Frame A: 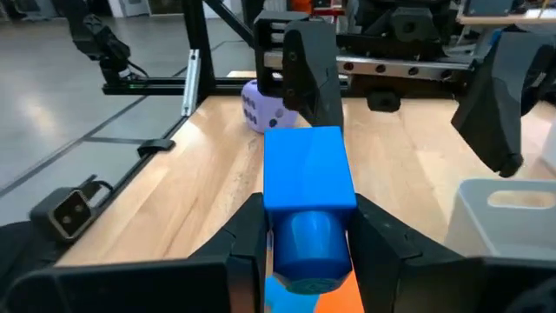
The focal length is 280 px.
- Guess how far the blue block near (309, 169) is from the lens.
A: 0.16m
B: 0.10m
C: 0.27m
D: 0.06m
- B
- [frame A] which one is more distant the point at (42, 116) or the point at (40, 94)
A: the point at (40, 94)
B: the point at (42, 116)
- A
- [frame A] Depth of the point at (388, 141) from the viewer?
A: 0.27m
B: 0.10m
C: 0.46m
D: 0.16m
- C
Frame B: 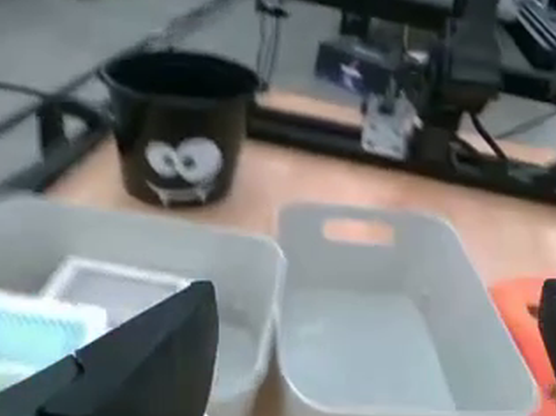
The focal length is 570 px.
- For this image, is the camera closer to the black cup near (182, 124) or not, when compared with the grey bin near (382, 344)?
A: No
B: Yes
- A
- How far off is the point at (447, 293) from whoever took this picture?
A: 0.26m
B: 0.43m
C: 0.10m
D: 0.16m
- B
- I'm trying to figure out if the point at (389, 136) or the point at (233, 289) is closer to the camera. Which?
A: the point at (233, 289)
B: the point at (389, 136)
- A
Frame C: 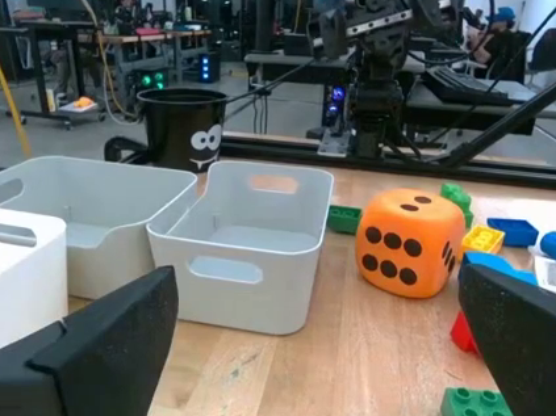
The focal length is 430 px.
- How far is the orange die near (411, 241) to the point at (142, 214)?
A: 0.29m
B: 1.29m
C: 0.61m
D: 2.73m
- A
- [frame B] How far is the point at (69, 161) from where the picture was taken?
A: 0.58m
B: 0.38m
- A
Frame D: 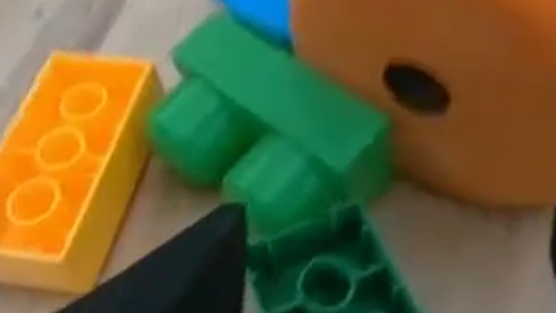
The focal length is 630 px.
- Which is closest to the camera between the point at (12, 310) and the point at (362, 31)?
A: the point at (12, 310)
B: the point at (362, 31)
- B
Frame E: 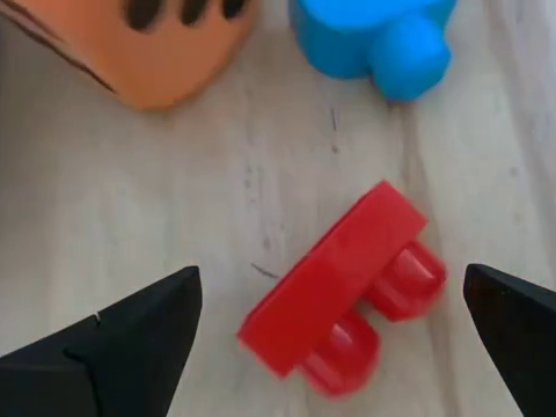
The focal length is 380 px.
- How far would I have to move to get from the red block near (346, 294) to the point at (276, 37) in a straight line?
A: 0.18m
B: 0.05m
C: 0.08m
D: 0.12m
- D
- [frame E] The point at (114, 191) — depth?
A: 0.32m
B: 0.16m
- B
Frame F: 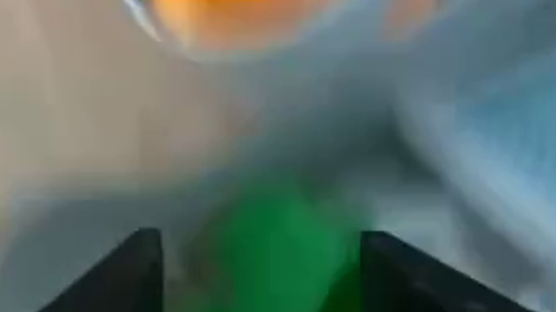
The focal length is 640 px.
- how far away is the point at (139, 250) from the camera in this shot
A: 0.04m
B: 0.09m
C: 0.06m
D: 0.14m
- B
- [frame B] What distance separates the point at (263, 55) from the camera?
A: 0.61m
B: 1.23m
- B
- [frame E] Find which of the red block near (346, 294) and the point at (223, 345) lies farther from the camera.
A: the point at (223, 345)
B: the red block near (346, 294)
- A
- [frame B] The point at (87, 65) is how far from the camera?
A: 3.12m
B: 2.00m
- A
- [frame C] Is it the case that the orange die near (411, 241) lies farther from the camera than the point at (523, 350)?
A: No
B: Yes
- B
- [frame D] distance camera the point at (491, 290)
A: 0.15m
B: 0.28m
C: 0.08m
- A
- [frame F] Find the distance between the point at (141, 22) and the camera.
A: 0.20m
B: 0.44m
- A
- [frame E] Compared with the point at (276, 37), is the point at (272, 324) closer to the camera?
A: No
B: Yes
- B
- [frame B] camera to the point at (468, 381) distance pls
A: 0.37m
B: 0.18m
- A
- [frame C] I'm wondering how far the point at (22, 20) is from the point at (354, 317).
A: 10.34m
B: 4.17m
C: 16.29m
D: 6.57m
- B
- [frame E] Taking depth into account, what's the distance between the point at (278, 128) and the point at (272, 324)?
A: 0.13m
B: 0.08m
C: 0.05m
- B
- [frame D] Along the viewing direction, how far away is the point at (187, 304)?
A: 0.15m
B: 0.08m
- B
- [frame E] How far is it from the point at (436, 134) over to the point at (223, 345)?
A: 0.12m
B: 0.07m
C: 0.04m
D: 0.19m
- A
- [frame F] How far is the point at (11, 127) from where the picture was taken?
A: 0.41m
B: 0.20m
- B
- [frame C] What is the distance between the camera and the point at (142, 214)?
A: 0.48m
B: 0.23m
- A
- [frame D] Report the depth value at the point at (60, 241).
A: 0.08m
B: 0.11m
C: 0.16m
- C
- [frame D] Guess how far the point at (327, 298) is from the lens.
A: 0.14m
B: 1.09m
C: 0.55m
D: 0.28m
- A
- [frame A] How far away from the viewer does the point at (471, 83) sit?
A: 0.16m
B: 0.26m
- A
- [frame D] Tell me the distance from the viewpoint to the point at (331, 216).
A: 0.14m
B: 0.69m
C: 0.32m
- A
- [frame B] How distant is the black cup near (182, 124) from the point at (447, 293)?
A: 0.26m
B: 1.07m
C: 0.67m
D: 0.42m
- A
